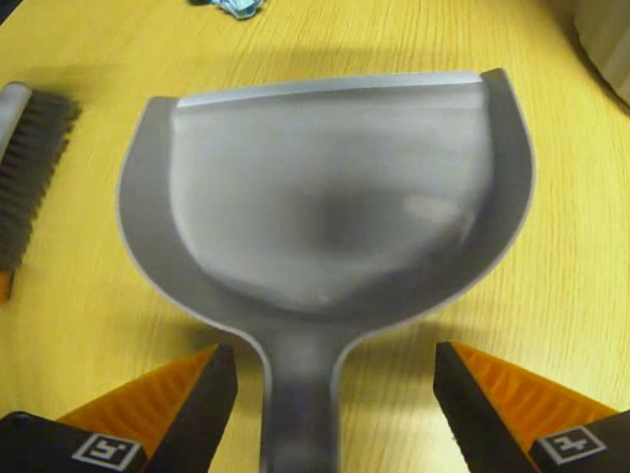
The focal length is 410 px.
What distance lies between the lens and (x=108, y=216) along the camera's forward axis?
0.211 metres

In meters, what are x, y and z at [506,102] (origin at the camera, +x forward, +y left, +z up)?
(0.165, -0.093, 0.071)

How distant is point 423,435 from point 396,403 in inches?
0.88

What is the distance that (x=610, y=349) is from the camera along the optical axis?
0.144 metres

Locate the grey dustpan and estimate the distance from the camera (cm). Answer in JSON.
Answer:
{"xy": [323, 187], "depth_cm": 18.9}

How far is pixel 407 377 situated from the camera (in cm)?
16.1

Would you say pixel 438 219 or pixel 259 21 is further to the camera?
pixel 259 21

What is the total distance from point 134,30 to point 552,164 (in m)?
0.328

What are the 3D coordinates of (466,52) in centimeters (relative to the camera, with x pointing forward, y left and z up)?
(20.4, -9.3, 12.5)

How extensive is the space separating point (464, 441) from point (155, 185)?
187mm

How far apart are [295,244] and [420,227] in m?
0.058

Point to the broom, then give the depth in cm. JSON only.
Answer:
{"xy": [8, 156], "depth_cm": 19.6}

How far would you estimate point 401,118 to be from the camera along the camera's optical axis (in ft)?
0.629

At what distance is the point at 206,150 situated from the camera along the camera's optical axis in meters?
0.206

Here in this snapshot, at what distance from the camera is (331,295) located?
0.172m

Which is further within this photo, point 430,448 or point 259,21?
point 259,21

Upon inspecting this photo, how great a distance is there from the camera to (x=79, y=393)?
0.596ft

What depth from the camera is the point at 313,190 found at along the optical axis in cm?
19.0
